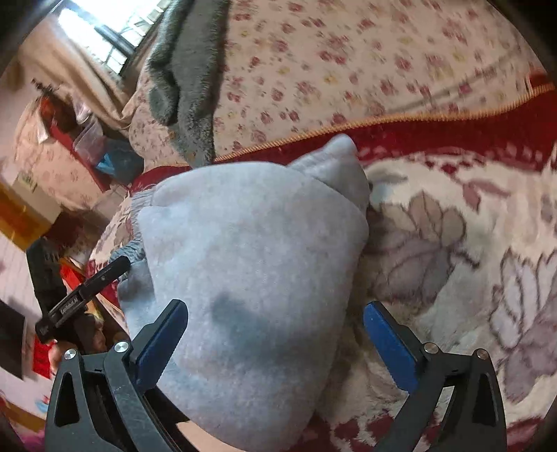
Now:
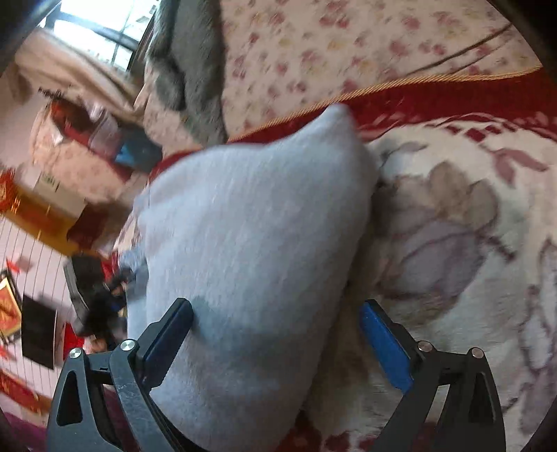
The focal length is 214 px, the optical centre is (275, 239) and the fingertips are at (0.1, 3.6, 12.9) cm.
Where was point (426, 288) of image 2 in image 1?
[410, 292]
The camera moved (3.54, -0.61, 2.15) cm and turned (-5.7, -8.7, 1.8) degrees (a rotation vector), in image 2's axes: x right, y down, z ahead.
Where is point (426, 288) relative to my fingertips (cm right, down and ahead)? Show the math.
Same point in image 1: (410, 292)
Lens distortion: large, but it mostly cancels out here
Corrected for the turn = (410, 292) rotated by (5.7, 8.7, -1.8) degrees = (459, 270)
Disparity in x = 459 - 426 = 33 px
Pixels from centre = 459 - 275 = 184 px
Depth = (focal length · move right - pixels from centre · move ahead) / disparity = (214 · 3.54 - 184 · 2.15) / 33 = (757.56 - 395.6) / 33 = 361.96 / 33 = 11.0 cm
Right of the camera ≈ 9.8 cm
Down from the camera ≈ 3.2 cm
Offset = (right, down, depth) - fingertips = (9.8, 3.2, 11.0) - (0.1, 3.6, 12.9) = (9.7, -0.4, -1.9) cm
Is that point where the fingertips would close? no
